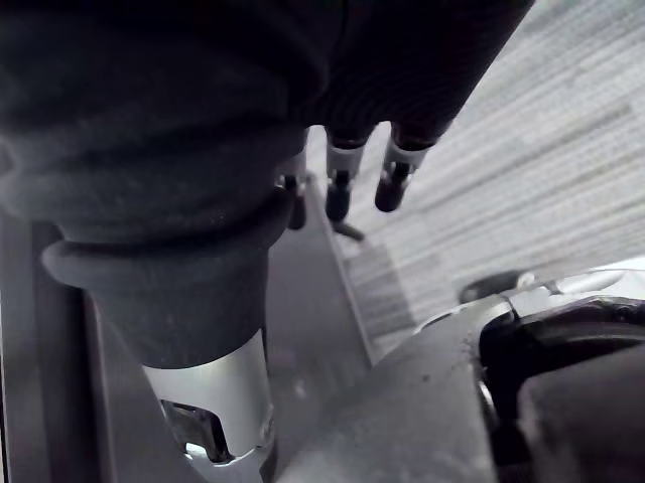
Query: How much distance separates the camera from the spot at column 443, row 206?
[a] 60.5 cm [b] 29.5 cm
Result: a
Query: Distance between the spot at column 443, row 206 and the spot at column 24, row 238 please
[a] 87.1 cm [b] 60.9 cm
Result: b
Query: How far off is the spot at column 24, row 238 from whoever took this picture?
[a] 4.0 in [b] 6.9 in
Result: b
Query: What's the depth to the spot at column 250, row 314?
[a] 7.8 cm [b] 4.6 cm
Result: a
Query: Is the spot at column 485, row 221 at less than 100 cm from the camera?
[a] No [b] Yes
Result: b
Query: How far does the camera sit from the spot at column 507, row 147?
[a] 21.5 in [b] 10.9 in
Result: a
